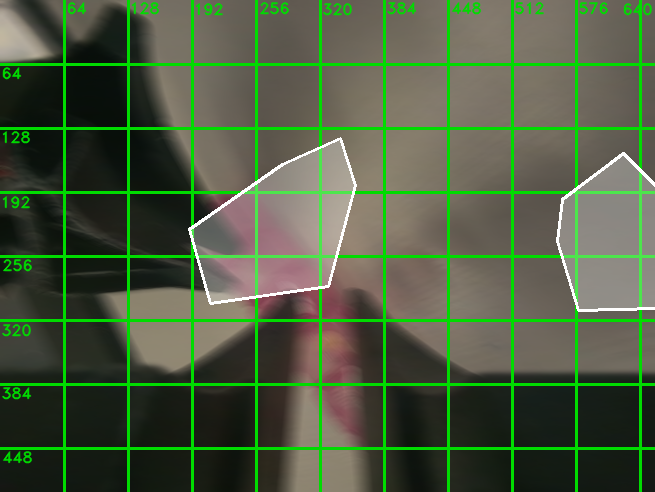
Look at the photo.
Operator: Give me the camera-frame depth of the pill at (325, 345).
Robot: 21.1 centimeters
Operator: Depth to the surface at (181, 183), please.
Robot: 17.3 centimeters
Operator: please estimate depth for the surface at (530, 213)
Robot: 15.6 centimeters
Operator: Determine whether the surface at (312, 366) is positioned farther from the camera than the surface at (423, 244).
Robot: yes
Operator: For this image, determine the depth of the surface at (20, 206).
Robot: 10.9 centimeters
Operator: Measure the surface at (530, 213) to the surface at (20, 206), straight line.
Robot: 17.0 centimeters
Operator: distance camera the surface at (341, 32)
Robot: 18.0 centimeters
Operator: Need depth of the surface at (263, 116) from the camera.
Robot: 21.6 centimeters
